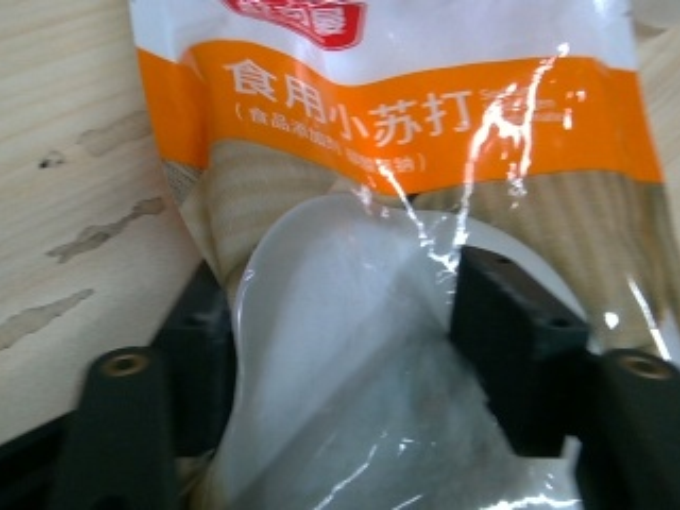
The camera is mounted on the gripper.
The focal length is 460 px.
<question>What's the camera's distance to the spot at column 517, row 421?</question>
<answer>Roughly 7.6cm from the viewpoint.</answer>
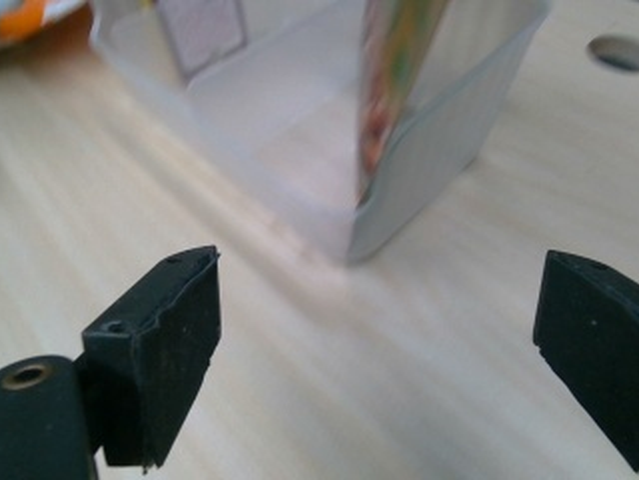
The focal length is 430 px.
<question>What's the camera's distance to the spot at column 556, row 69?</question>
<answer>Roughly 30.4cm from the viewpoint.</answer>
